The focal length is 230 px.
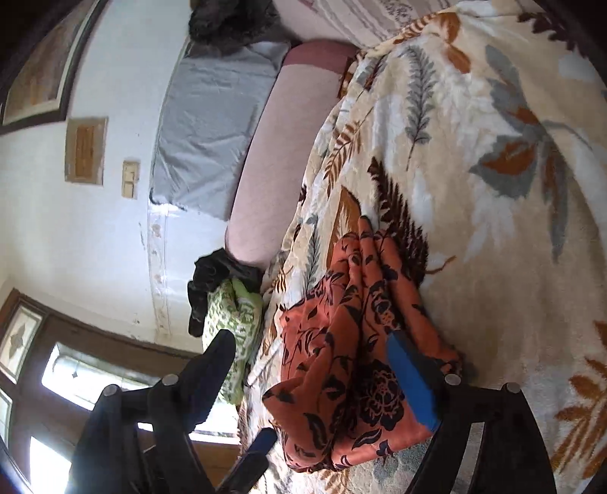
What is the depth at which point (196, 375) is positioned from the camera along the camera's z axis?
0.240 feet

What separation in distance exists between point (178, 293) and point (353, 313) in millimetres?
1223

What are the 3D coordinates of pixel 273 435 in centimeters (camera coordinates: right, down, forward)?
(-3.1, 15.4, 17.3)

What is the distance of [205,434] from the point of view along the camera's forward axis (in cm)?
97.5

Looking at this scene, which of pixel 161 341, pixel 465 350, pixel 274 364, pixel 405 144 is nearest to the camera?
pixel 465 350

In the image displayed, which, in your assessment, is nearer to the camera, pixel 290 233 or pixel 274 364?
pixel 274 364

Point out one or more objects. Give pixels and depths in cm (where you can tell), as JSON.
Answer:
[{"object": "garment", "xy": [357, 353]}, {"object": "blanket", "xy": [474, 152], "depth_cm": 15.0}]

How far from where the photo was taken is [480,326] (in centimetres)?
13.3

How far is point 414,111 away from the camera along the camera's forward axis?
9.27 inches

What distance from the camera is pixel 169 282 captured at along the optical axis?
3.618 ft

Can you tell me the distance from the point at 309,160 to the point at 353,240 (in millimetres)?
357

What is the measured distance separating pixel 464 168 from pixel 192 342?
1661mm

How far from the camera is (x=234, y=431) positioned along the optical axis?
1065 millimetres

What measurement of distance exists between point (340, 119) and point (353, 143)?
0.424 feet

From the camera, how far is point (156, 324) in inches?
50.75

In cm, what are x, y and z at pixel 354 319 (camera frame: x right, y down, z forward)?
(4.1, 4.6, 20.1)

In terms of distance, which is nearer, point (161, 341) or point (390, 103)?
point (390, 103)

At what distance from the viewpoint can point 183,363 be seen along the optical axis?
4.161 ft
